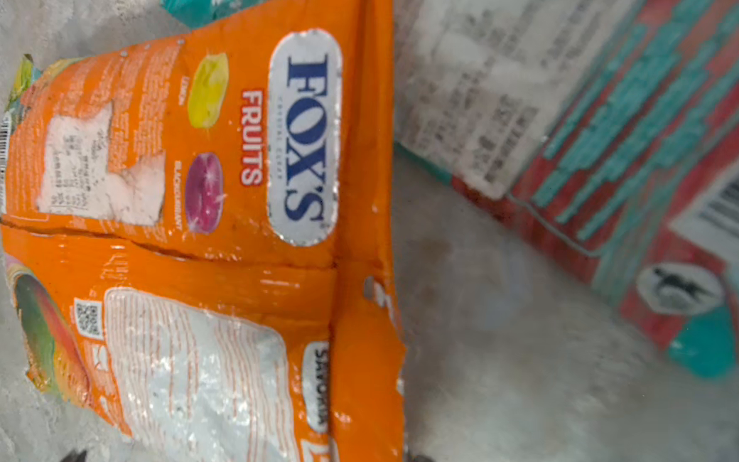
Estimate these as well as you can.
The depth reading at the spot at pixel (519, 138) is 103 millimeters.
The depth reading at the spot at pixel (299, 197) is 103 millimeters.
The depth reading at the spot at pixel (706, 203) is 94 millimeters.
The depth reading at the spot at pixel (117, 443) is 176 millimeters.
